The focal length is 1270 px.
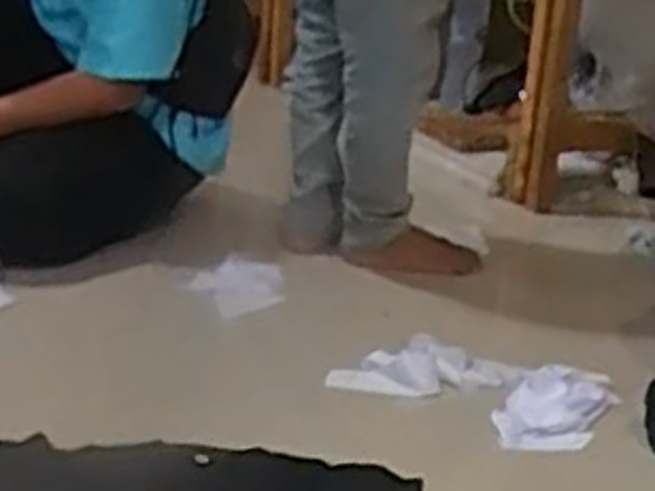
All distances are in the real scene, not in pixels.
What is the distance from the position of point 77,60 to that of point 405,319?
28.56 inches

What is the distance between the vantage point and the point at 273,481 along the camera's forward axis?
4.534 ft

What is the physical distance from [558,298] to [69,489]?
38.06 inches

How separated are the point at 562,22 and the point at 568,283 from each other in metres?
0.737

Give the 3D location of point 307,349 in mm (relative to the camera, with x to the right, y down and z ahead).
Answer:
(-31, 166, 2016)

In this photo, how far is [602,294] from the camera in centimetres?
207.3

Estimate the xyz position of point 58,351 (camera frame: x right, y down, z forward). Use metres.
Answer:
(-0.385, 0.154, 1.864)

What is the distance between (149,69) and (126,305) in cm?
54.5

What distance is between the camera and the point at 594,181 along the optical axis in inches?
109.52

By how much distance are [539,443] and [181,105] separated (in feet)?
2.970

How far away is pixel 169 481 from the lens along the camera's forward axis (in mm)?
1385

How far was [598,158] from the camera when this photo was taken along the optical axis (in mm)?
2729

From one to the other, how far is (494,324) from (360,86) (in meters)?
0.449

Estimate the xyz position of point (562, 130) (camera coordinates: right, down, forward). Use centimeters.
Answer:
(49.4, -24.1, 264.6)

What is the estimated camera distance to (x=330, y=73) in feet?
6.957

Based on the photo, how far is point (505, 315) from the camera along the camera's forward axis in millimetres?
1995

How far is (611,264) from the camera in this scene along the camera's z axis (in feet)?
7.130

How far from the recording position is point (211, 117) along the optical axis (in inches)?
87.53
